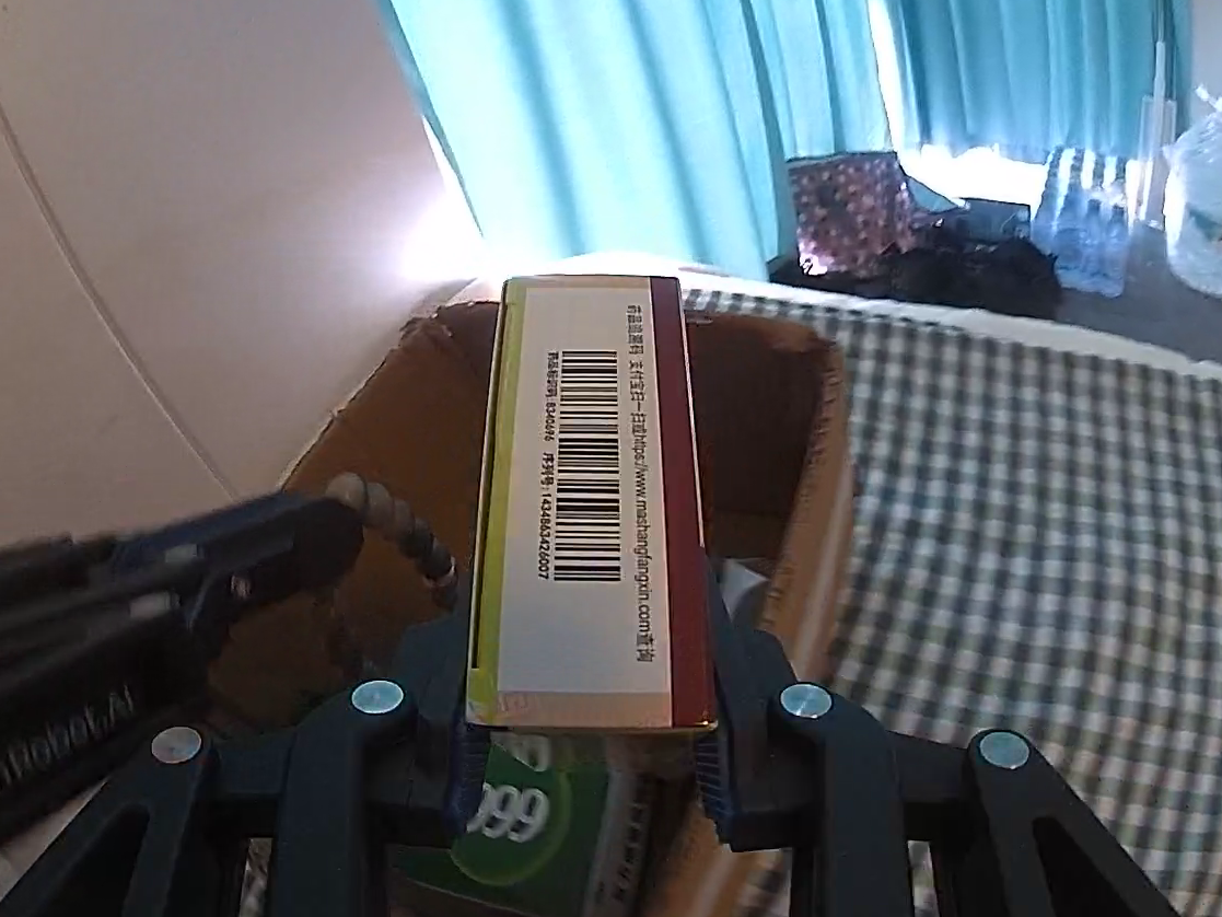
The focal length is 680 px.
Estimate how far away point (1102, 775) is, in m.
0.19
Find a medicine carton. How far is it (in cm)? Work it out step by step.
Position in the image: (592, 495)
Edge pixels: (479, 505), (699, 505)
Apparent span = 699 - 479 = 220 px
True span ~ 3.1 cm
Depth = focal length * true span / apparent span = 680 * 3.1 / 220 = 9.6 cm
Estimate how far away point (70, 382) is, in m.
0.38
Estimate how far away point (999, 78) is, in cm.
147.8
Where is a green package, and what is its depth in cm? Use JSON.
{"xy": [559, 834], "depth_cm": 18.8}
